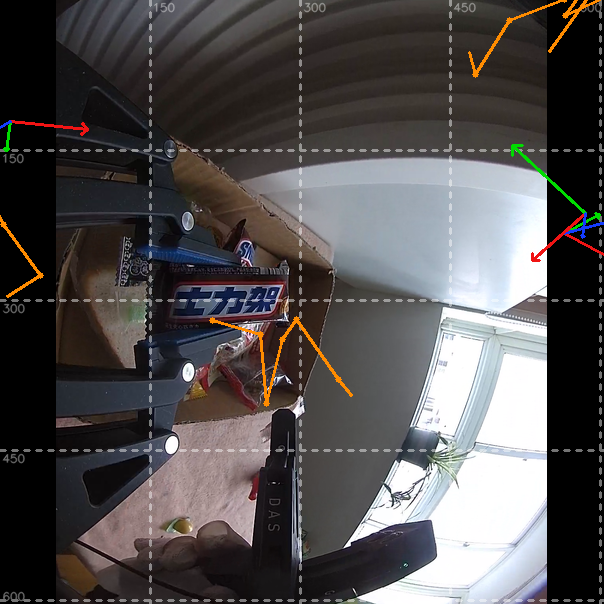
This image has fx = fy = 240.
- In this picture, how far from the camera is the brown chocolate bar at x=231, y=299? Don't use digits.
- Eleven centimetres.
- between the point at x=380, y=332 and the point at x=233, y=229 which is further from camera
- The point at x=380, y=332.
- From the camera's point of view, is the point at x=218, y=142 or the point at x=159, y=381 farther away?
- The point at x=218, y=142.
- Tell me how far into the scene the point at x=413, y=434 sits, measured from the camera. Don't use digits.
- Sixty-seven centimetres.
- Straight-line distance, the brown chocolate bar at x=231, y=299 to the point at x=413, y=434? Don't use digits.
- Eighty-three centimetres.
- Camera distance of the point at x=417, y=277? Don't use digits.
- Forty-seven centimetres.
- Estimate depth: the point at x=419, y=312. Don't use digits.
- Seventy centimetres.
